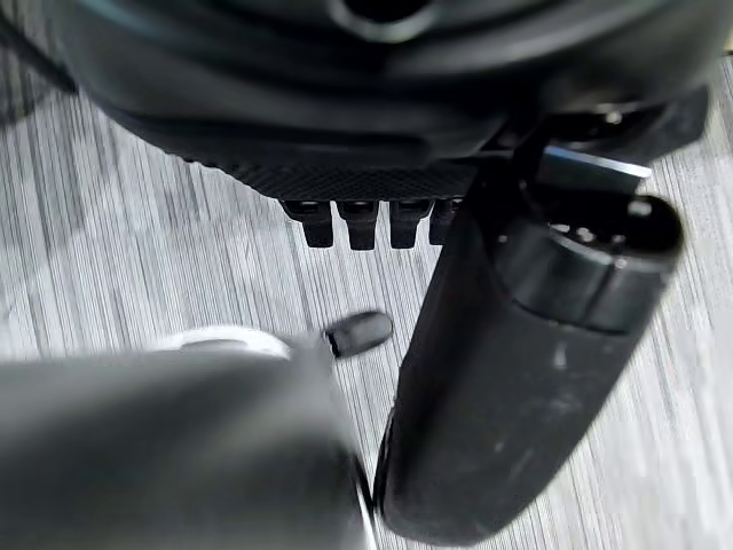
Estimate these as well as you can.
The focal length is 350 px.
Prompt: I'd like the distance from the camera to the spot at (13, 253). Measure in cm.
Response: About 58.4 cm

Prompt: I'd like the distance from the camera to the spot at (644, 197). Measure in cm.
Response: About 5.4 cm

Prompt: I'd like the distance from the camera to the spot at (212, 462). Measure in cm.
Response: About 11.8 cm

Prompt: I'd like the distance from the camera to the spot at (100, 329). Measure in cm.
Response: About 58.6 cm

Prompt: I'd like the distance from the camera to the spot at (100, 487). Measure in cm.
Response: About 9.8 cm

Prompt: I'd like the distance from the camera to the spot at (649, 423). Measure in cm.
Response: About 64.5 cm

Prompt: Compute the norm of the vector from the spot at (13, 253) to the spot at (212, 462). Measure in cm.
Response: About 74.7 cm

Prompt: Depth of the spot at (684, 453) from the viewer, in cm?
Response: About 64.4 cm

